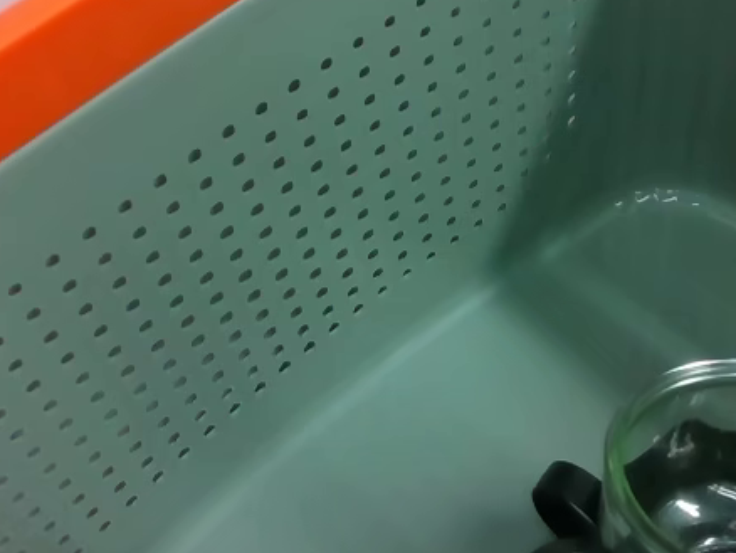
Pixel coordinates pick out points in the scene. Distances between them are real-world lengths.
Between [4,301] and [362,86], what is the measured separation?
10.1 centimetres

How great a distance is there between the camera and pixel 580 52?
0.310m

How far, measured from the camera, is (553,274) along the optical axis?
367 mm

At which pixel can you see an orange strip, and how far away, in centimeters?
(74, 27), 19.1 centimeters

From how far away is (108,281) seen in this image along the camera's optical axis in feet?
0.782

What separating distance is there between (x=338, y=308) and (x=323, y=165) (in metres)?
0.062

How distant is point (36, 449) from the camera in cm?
25.7

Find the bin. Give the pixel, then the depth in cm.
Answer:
[326, 263], 29.6 cm

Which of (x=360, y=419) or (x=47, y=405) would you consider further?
(x=360, y=419)

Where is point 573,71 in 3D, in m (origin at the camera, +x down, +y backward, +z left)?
(-0.063, -0.314, -0.063)

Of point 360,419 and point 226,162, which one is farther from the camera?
point 360,419

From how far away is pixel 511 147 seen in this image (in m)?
0.321

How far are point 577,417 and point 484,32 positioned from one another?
0.132 meters

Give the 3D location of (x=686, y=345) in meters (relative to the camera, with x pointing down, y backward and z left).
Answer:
(0.023, -0.343, -0.105)

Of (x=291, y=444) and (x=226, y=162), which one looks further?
(x=291, y=444)

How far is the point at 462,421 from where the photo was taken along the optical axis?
341mm

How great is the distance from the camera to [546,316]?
0.358 metres

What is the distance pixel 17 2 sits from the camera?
0.188 metres

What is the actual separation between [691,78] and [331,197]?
0.426ft
